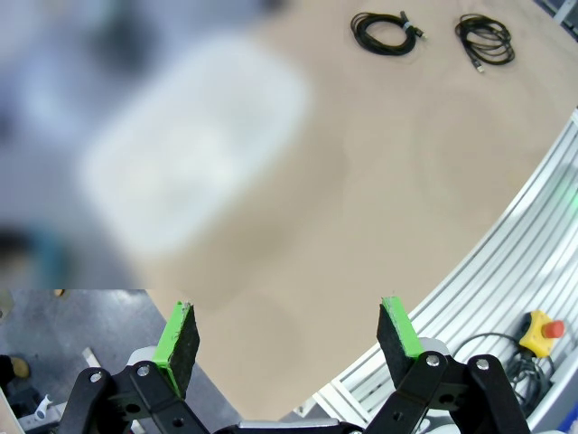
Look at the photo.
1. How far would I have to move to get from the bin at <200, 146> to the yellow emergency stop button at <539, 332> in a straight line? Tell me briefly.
They're about 0.750m apart.
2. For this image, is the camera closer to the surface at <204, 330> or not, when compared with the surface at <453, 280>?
yes
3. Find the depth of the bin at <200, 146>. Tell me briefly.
Around 0.534m.
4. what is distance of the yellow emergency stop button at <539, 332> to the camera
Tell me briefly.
About 0.498m.
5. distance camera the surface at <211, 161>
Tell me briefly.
That's 0.527m.
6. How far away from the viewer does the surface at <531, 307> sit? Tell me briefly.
Maybe 0.568m.
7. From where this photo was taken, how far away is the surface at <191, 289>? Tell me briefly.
The camera is 0.492m from the surface at <191, 289>.
